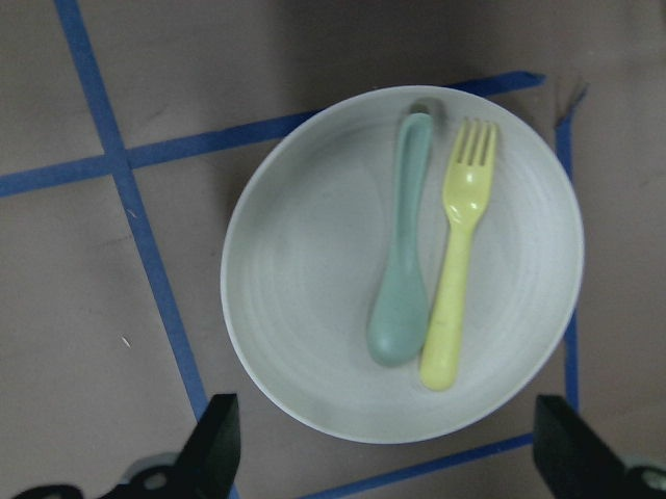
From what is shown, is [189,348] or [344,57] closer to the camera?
[344,57]

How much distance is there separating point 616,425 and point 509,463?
85mm

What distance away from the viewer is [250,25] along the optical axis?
234mm

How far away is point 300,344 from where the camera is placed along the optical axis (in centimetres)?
28.8

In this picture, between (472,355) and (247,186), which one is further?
(472,355)

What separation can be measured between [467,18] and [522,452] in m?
0.29

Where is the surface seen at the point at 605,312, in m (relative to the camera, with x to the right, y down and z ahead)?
(0.178, 0.040, 0.319)

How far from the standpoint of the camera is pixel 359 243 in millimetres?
275

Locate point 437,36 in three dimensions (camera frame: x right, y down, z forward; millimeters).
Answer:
(53, -111, 249)

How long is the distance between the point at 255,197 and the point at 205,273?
0.05 metres

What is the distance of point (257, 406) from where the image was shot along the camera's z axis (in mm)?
296

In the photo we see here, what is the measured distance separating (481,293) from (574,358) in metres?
0.09

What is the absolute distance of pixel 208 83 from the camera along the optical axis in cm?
23.8

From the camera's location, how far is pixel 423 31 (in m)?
0.25

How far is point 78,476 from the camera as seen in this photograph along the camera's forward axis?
0.29m

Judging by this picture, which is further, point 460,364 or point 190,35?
point 460,364

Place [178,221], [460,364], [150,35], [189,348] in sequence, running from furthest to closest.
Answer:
[460,364] > [189,348] > [178,221] > [150,35]

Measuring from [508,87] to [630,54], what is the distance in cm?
7.4

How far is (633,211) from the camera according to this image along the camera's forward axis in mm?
299

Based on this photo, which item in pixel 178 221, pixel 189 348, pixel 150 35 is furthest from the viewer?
pixel 189 348

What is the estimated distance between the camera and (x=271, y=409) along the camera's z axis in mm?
298

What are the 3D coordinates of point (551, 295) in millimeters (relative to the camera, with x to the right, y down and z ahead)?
(129, 27, 289)

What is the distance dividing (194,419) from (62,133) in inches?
6.91
